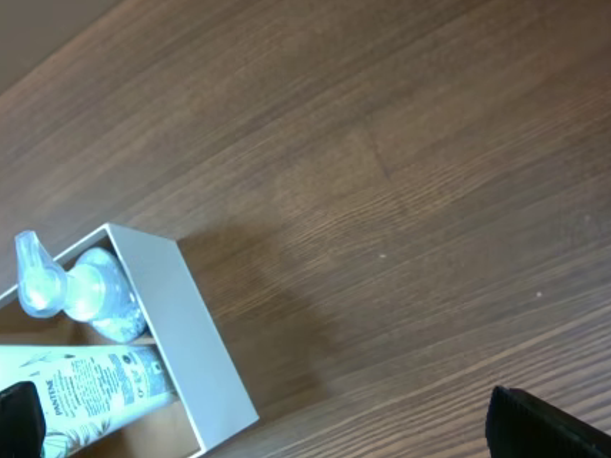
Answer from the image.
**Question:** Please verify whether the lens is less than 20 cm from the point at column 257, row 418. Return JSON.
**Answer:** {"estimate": false}

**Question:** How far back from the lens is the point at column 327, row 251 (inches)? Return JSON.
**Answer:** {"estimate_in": 16.0}

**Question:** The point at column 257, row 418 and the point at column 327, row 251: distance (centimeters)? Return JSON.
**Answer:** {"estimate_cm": 15.6}

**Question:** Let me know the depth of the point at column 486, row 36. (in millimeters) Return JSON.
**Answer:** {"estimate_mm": 404}

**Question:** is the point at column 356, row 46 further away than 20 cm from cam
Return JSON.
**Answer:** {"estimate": true}

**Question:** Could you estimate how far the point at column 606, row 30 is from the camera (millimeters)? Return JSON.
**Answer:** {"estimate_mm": 380}

